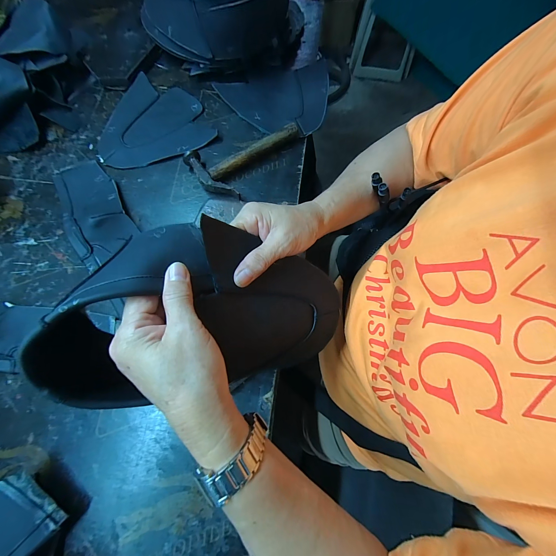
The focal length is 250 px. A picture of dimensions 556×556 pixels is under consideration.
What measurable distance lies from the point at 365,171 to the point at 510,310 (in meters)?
0.215

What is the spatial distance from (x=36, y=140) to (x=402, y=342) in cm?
64.7

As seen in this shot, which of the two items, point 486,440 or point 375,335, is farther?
point 375,335

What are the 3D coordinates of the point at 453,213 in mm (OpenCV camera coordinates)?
(148, -55, 215)

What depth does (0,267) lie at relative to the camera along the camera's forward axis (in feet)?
1.252

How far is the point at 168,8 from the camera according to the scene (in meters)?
0.441

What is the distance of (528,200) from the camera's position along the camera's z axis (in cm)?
16.4

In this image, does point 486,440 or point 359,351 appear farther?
point 359,351

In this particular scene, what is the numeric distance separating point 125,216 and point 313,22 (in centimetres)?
56.8

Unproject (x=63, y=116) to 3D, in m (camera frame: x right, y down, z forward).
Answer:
(-0.393, -0.295, 0.465)

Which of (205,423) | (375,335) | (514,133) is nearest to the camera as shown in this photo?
(205,423)

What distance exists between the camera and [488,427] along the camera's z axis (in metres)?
0.158

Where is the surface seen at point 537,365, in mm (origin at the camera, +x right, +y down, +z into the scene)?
(144, 49, 141)

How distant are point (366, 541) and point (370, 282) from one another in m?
0.229

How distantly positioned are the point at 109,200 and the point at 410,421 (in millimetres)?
478

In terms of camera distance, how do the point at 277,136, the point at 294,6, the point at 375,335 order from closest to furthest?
the point at 375,335, the point at 277,136, the point at 294,6

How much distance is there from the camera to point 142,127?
45.5cm

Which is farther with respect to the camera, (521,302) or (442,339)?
(442,339)

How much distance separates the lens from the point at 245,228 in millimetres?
244

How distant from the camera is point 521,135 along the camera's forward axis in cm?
17.8

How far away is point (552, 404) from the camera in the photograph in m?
0.130

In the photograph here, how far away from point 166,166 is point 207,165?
0.069 metres

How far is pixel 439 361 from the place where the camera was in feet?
0.620
